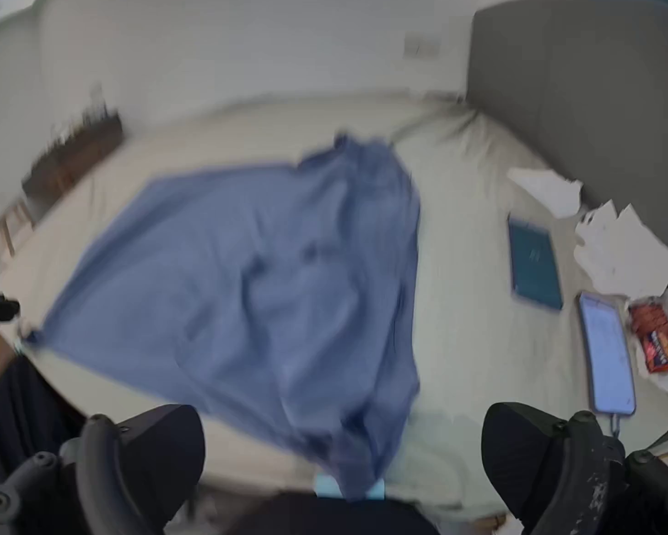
Q1. which of the surface at (338, 215) and the surface at (192, 359) does the camera see from farther away
Tell me briefly.
A1. The more distant is the surface at (338, 215).

Q2. Range to the surface at (318, 209)? Round it. Tell me briefly.
A2. 14 inches, roughly.

Q3. Of the two, the surface at (355, 66) and the surface at (401, 482), which one is farther back? Tell me briefly.
A3. I think the surface at (355, 66).

